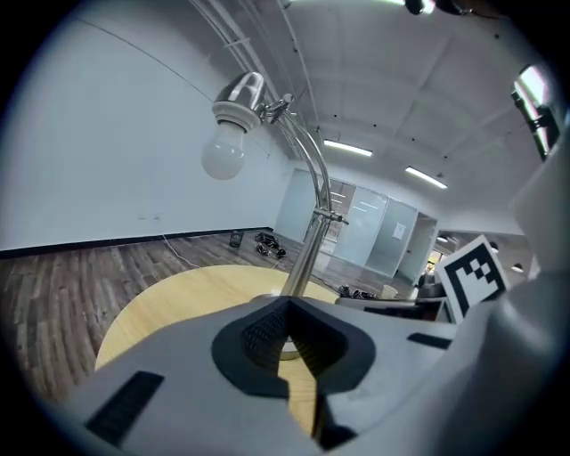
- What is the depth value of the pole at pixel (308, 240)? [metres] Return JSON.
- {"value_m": 0.21}
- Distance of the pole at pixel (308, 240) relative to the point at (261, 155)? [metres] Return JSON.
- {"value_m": 3.40}
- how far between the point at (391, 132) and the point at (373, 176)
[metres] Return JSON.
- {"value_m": 1.46}
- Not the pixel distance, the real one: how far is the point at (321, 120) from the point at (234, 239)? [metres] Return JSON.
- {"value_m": 3.76}
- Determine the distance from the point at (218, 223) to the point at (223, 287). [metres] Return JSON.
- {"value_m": 2.56}
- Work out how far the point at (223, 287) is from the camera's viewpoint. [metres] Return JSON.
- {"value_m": 0.31}
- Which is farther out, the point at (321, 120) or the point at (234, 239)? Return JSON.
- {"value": "point at (321, 120)"}
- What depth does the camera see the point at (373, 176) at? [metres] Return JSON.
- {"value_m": 3.69}
